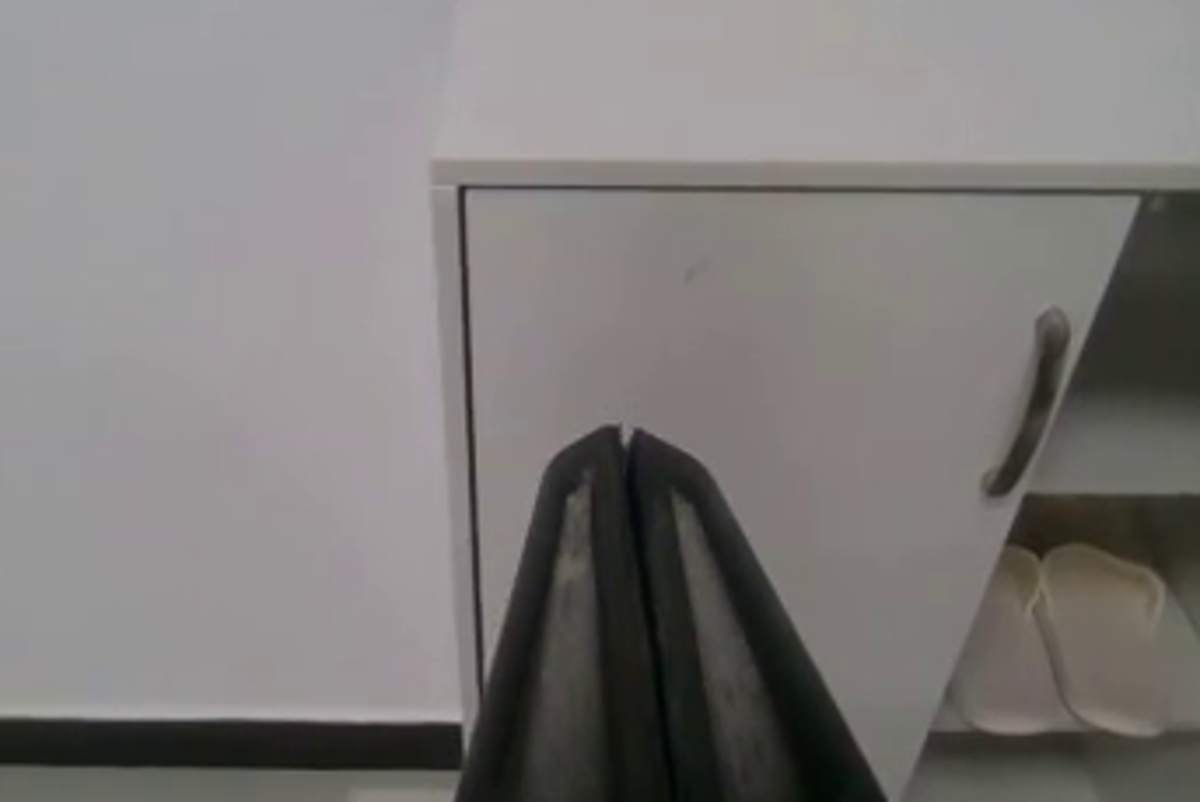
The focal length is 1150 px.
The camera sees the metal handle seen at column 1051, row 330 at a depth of 48 cm.
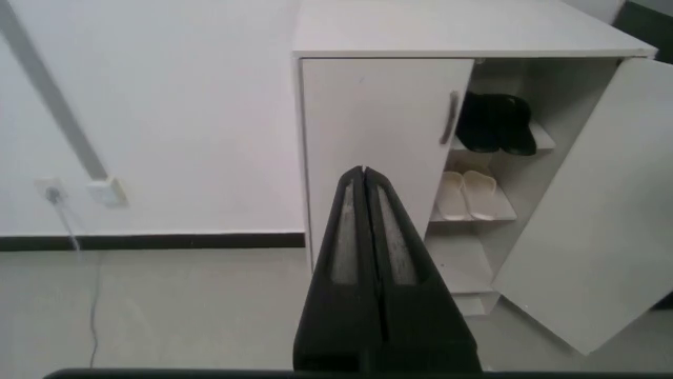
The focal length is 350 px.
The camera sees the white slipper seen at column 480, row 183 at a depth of 96 cm.
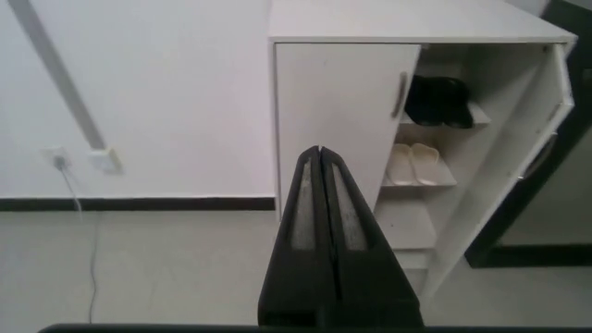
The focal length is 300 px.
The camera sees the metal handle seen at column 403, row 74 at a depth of 59 cm.
